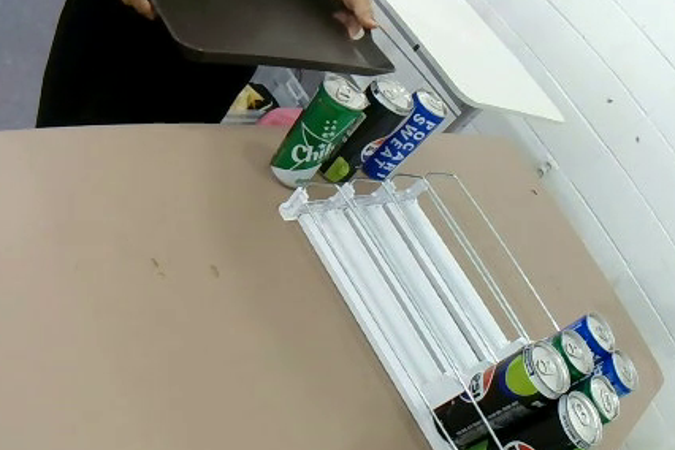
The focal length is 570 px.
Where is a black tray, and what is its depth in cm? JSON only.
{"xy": [232, 10], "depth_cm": 67.8}
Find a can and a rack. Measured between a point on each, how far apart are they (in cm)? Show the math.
Can: at (335, 113), depth: about 56.1 cm
Rack: at (433, 311), depth: about 67.1 cm
Difference across the image: about 22.9 cm
Depth difference = 67.1 - 56.1 = 11.0 cm
Distance = sqrt(difference across the image^2 + depth difference^2) = sqrt(22.9^2 + 11.0^2) = 25.4 cm
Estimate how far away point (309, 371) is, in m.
0.527
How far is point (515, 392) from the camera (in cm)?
49.4
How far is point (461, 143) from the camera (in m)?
0.991
